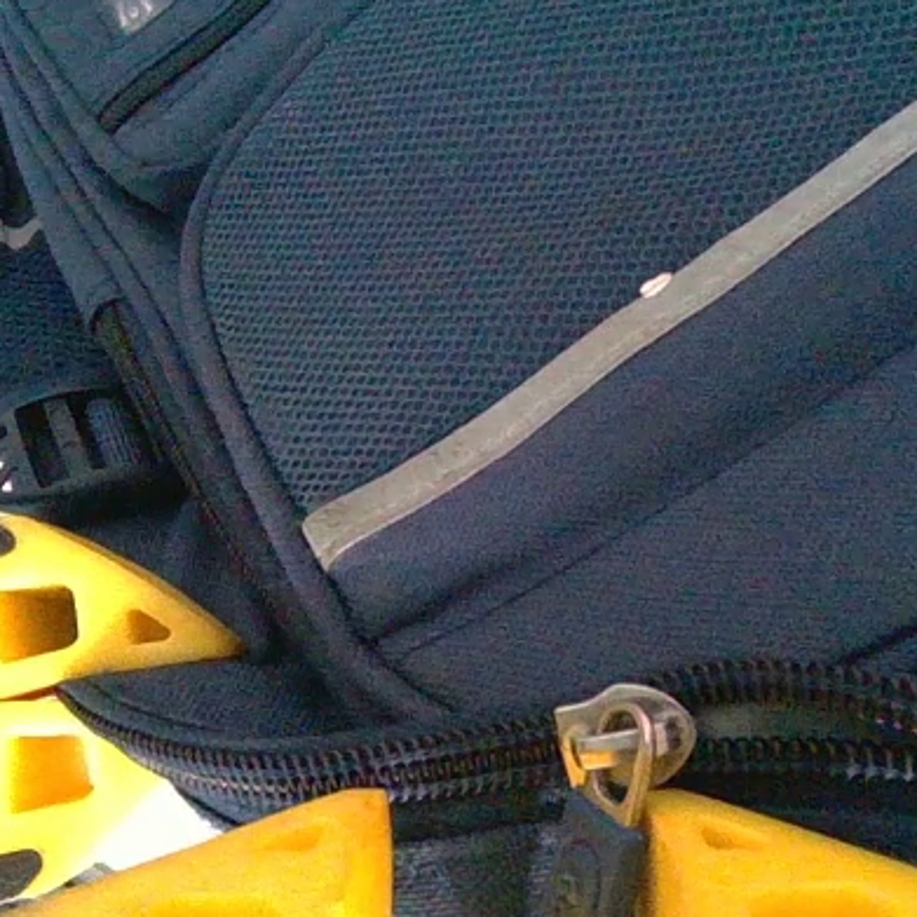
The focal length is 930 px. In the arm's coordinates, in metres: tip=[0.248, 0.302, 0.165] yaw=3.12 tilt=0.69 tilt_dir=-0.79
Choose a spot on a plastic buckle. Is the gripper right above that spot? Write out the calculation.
Plastic buckle: pixel (71, 453)
Where the gripper would land: (521, 829)
Error right in the image ≈ -0.113 m
Error up in the image ≈ 0.043 m
Image right, in the arm's axes = (cos(yaw), sin(yaw)) = (cos(3.12), sin(3.12)) = (-1.000, 0.022)
Image up, in the arm's axes = (-sin(yaw), cos(yaw)) = (-0.022, -1.000)
Move = error right · image right + error up · image up = -0.113 · (-1.000, 0.022) + 0.043 · (-0.022, -1.000) = (0.112, -0.045) m
Target = tip + move = (0.248, 0.302) + (0.112, -0.045) = (0.360, 0.257) m
Length of the move = √(0.112² + (-0.045)²) = 0.121 m
Lined up (within 0.02 m)? 0.121 ≥ 0.02, so no
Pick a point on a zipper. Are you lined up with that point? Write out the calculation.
Zipper: pixel (127, 106)
Where the gripper would land: (521, 829)
Error right in the image ≈ -0.109 m
Error up in the image ≈ 0.111 m
Image right, in the arm's axes = (cos(yaw), sin(yaw)) = (cos(3.12), sin(3.12)) = (-1.000, 0.022)
Image up, in the arm's axes = (-sin(yaw), cos(yaw)) = (-0.022, -1.000)
Move = error right · image right + error up · image up = -0.109 · (-1.000, 0.022) + 0.111 · (-0.022, -1.000) = (0.107, -0.113) m
Target = tip + move = (0.248, 0.302) + (0.107, -0.113) = (0.355, 0.189) m
Length of the move = √(0.107² + (-0.113)²) = 0.156 m
Lined up (within 0.02 m)? 0.156 ≥ 0.02, so no
